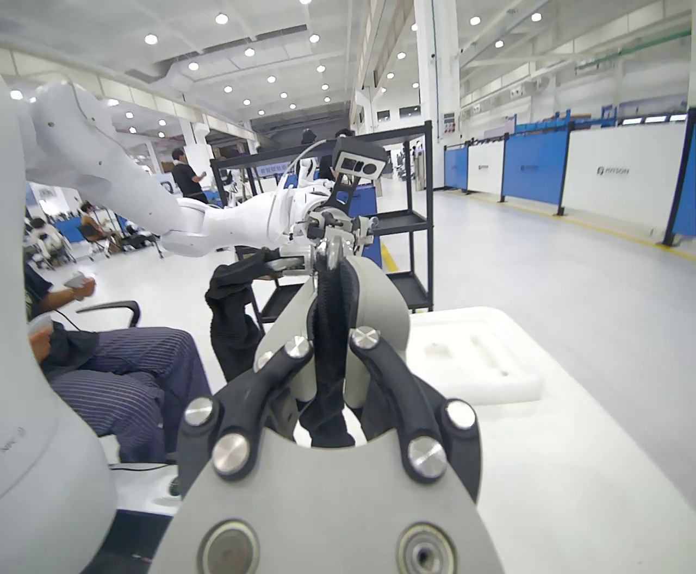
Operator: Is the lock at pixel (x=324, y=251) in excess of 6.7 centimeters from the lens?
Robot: Yes
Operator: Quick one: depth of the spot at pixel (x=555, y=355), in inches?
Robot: 49.4
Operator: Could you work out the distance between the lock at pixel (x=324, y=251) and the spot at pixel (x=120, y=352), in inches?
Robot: 36.7
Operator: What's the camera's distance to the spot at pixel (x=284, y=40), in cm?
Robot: 522.0
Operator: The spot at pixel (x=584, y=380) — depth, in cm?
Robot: 110.4
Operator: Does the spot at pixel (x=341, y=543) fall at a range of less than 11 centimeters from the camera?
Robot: Yes
